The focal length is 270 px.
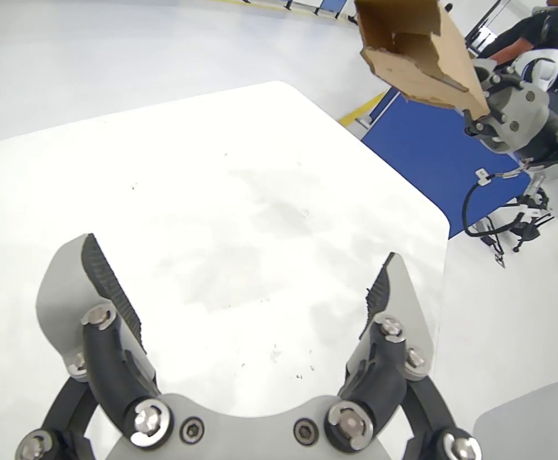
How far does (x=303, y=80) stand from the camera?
9.734 ft

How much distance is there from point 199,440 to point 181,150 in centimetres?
41.4

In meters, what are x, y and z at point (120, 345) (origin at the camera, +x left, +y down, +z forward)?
(0.046, 0.034, 0.071)

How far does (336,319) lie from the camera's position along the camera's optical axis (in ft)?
1.170

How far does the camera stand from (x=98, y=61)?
1.560 m

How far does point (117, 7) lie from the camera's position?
6.878 feet

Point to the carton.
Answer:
(412,53)

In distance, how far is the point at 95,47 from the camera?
1629 mm

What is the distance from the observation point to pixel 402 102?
3.656 ft

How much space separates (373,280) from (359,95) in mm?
3675

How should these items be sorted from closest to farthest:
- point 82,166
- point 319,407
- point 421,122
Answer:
point 319,407 → point 82,166 → point 421,122

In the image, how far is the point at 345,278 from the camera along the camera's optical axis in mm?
414

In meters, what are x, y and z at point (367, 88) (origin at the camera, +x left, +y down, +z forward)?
(-1.222, -1.972, 3.915)

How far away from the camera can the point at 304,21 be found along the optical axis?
4.685 metres

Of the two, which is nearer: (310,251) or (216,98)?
(310,251)

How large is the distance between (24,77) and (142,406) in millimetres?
1903

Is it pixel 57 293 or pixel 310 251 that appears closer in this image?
pixel 57 293

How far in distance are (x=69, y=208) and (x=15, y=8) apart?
2426 mm
